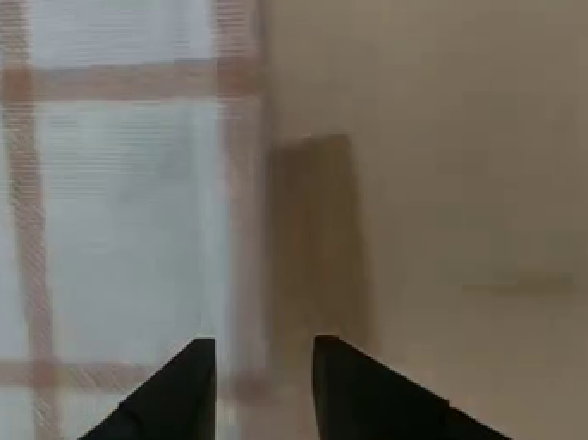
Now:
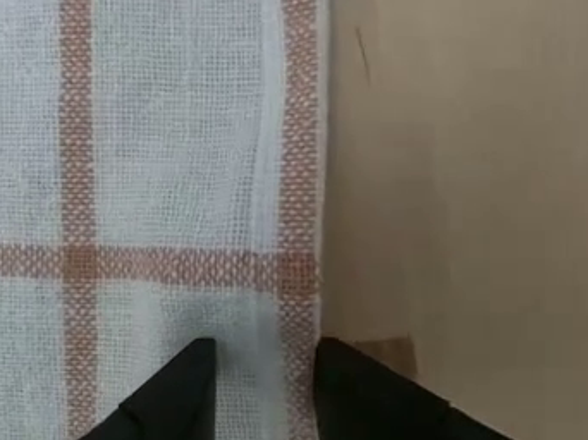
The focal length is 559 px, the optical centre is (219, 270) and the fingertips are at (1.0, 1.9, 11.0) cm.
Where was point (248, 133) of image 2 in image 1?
out of view
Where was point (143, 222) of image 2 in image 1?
[78, 41]
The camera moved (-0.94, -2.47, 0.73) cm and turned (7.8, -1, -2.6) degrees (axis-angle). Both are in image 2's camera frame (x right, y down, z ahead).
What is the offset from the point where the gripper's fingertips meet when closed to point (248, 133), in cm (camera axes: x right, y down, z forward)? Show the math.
Match in image 1: out of view, so can't triangulate
Estimated depth: about 11.2 cm
Right of the camera = (x - centre x) * depth / focal length = (248 - 219) * 11.2 / 559 = 0.6 cm
Down from the camera = (y - centre y) * depth / focal length = (133 - 270) * 11.2 / 559 = -2.7 cm
Offset = (right, down, depth) - fingertips = (0.6, -2.7, 11.2) - (1.0, 1.9, 11.0) = (-0.4, -4.6, 0.2) cm
Would closing now pinch that exact spot? no
